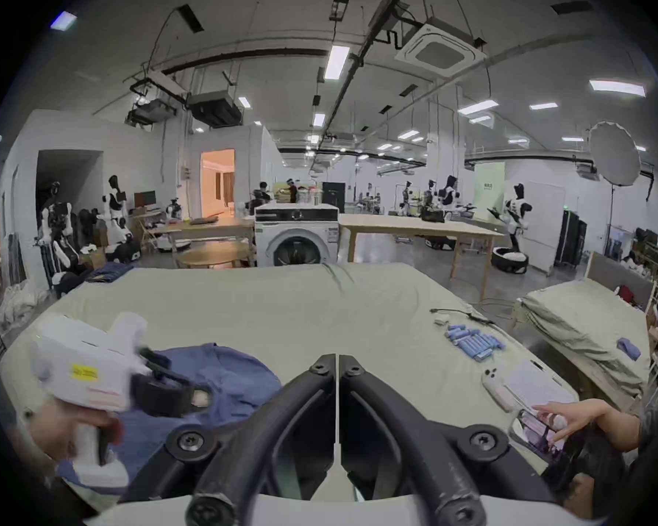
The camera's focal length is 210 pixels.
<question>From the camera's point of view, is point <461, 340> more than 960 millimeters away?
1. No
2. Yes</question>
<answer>1</answer>
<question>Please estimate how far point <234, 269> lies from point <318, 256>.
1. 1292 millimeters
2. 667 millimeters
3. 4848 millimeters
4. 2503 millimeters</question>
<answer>2</answer>
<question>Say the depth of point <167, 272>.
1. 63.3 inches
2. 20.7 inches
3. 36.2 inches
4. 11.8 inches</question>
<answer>3</answer>
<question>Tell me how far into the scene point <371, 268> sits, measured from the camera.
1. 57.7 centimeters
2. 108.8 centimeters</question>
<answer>2</answer>
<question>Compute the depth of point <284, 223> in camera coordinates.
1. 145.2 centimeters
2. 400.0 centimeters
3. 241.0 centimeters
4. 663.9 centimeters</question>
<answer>1</answer>
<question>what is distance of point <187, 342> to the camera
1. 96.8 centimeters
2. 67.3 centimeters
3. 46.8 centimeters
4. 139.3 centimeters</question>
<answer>3</answer>
